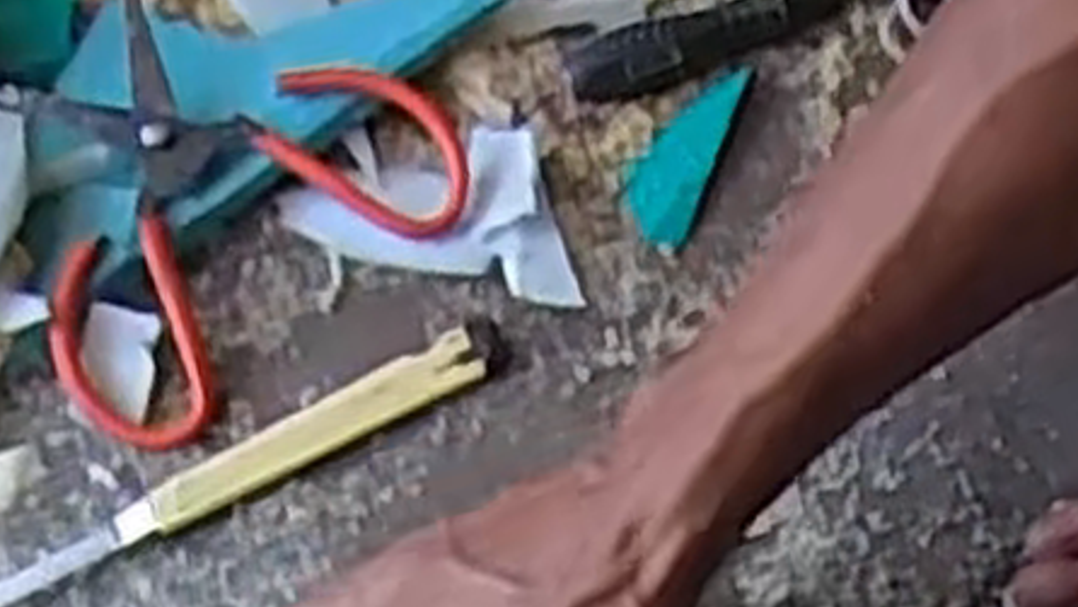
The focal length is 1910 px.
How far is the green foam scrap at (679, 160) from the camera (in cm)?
71.9
